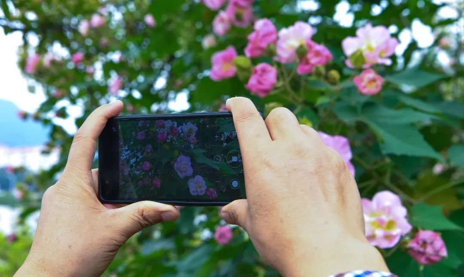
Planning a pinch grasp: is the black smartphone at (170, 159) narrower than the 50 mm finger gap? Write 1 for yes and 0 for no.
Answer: 0
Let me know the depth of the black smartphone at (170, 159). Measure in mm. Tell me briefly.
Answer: Around 502 mm.
